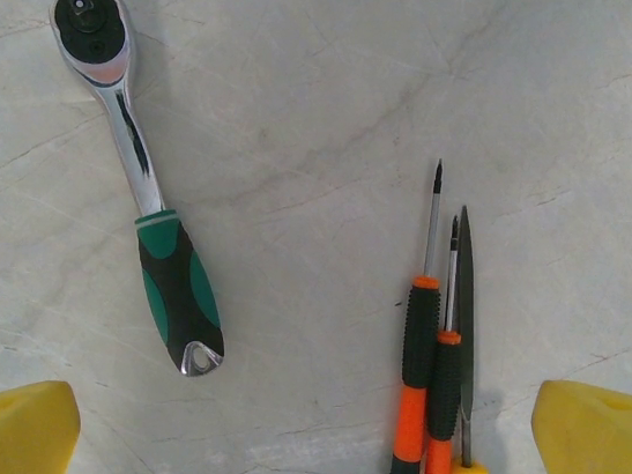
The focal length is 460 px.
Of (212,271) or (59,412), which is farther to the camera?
(212,271)

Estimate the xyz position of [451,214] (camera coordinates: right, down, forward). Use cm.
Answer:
(5.9, -1.0, 19.9)

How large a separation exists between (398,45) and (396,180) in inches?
2.22

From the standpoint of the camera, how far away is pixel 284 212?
19.0 centimetres

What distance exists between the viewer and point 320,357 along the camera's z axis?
0.647 feet

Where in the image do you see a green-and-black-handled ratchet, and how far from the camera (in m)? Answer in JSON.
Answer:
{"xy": [153, 222], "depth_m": 0.171}

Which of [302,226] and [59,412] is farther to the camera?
[302,226]

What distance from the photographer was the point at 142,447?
19.1cm

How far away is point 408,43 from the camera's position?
191 mm

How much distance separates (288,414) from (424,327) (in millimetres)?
70

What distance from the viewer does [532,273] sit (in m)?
0.206

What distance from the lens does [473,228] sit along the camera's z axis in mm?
201

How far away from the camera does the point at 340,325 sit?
0.197 meters

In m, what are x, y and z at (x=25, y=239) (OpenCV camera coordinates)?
(-0.117, 0.001, 0.178)

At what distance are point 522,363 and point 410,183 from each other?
98 mm

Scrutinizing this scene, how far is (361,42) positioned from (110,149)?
112mm

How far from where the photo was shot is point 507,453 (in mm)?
213

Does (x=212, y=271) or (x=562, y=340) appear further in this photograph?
(x=562, y=340)
